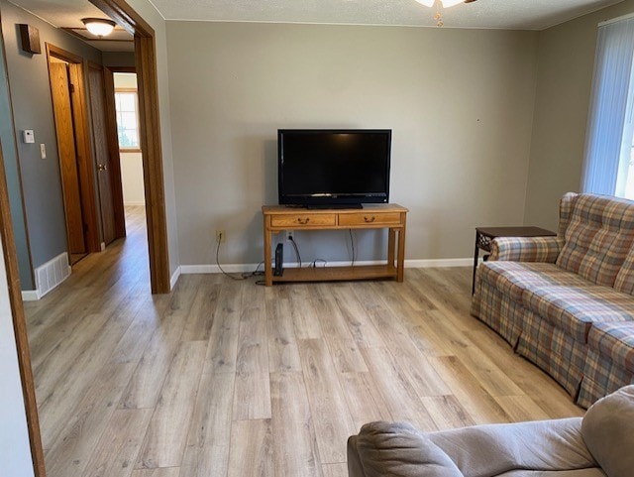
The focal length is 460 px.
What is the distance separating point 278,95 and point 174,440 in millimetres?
3123

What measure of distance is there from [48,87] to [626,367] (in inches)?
190

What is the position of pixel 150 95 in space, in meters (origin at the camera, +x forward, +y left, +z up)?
(3.57, 1.31, 1.12)

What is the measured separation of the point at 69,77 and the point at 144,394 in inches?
156

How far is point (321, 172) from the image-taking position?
4082 mm

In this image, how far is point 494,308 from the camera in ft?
10.3

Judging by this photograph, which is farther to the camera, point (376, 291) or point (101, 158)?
point (101, 158)

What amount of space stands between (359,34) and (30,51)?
9.18 feet

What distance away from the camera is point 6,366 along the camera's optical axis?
4.32 ft

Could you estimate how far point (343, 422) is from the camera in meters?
2.16

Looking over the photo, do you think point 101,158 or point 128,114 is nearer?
point 101,158

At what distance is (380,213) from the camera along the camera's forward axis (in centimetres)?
406

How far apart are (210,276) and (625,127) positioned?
3.68 m

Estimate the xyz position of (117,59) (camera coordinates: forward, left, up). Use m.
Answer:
(5.59, 2.45, 2.20)

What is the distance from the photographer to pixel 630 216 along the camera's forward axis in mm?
2760

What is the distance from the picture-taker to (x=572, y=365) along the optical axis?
2.39m

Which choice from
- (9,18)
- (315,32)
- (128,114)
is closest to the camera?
(9,18)

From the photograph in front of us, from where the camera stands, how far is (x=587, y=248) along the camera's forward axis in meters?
3.03

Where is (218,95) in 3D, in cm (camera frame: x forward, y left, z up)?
(416, 90, 130)

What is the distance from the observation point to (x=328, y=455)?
193 centimetres

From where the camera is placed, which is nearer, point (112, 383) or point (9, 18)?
point (112, 383)

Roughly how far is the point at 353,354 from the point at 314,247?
185 cm

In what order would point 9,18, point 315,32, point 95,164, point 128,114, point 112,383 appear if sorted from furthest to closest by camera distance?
point 128,114
point 95,164
point 315,32
point 9,18
point 112,383
